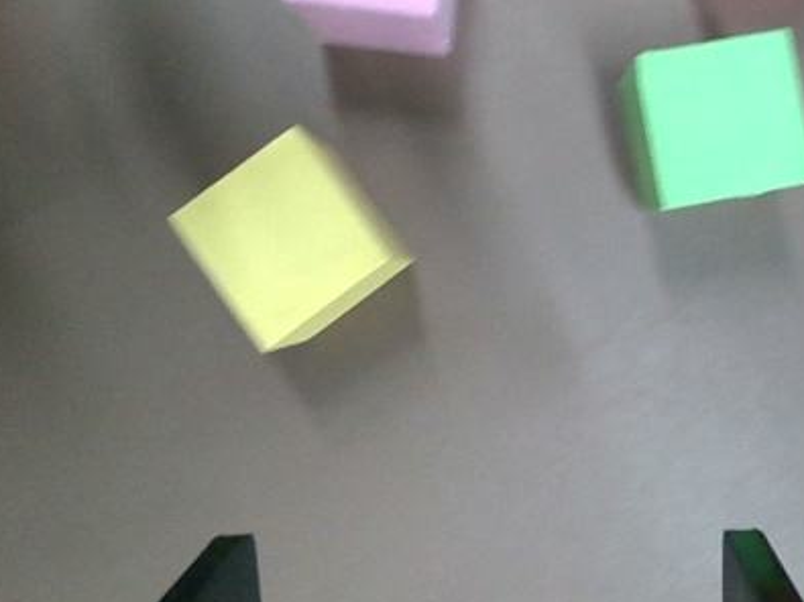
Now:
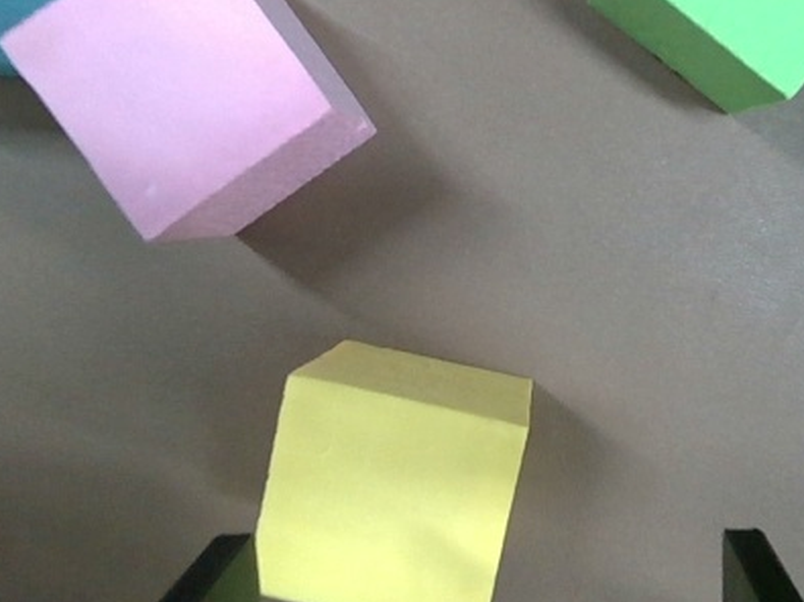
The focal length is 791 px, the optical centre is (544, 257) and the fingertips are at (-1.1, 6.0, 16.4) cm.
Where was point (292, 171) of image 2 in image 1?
[383, 34]
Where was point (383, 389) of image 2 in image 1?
[330, 180]
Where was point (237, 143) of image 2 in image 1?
out of view
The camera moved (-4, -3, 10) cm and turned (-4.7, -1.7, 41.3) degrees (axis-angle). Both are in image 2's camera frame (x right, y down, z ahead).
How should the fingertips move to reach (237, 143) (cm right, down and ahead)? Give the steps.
In image 1: out of view, so can't triangulate
Depth by eye ≈ 19.8 cm
Right of the camera = (x − centre x) × depth ÷ focal length = (237 − 544) × 19.8 ÷ 791 = -7.7 cm
Down from the camera = (y − centre y) × depth ÷ focal length = (143 − 257) × 19.8 ÷ 791 = -2.9 cm
Offset = (right, down, depth) − fingertips = (-7.7, -2.9, 19.8) − (-1.1, 6.0, 16.4) = (-6.6, -8.9, 3.4) cm
If I closed now, would that point be between the fingertips? no
